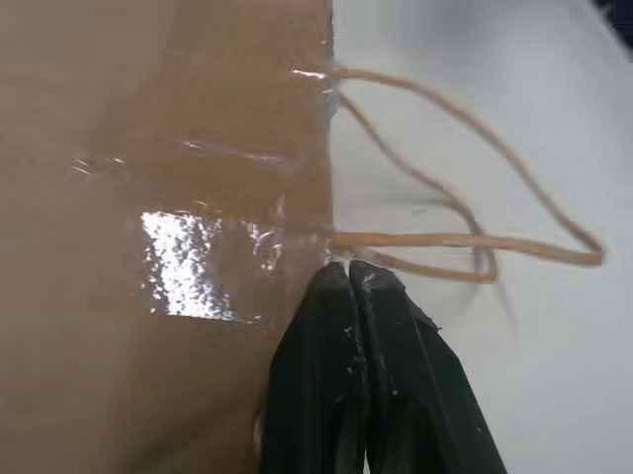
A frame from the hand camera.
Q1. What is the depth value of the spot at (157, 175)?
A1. Approximately 10.0 centimeters.

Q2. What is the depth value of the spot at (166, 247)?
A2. Approximately 9.4 centimeters.

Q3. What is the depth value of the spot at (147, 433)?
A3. Approximately 8.0 centimeters.

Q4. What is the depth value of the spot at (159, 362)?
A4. Approximately 8.5 centimeters.

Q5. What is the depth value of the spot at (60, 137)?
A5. Approximately 9.9 centimeters.

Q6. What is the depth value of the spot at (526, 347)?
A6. Approximately 15.3 centimeters.

